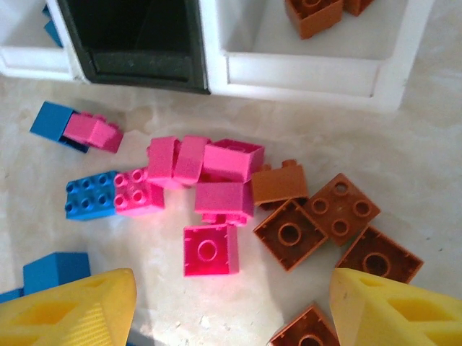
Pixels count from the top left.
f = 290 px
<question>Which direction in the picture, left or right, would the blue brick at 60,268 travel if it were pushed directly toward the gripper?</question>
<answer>right</answer>
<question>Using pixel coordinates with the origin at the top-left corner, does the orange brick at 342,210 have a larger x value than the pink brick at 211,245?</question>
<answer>yes</answer>
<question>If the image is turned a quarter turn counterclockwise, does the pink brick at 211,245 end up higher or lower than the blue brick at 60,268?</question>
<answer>higher</answer>
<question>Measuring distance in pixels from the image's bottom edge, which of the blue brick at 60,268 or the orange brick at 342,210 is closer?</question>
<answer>the blue brick</answer>
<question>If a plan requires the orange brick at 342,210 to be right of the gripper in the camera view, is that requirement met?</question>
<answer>yes</answer>
